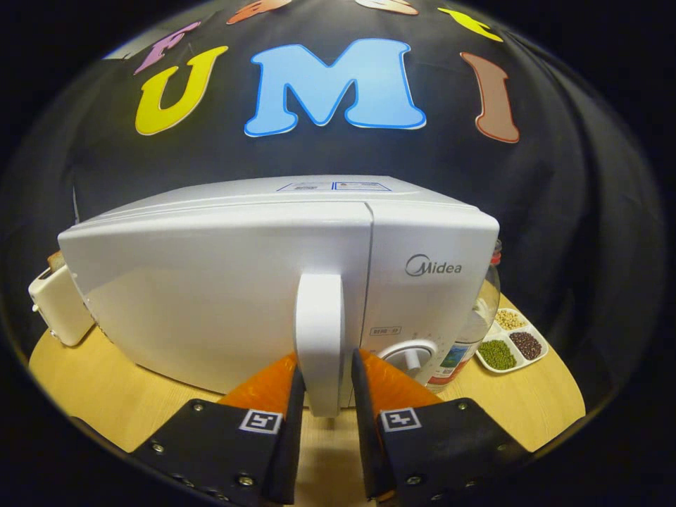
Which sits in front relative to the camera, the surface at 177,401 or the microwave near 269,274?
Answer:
the microwave near 269,274
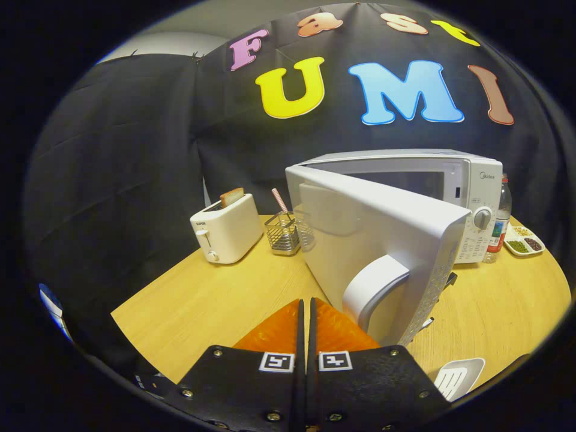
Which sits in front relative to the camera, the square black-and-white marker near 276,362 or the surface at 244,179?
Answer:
the square black-and-white marker near 276,362
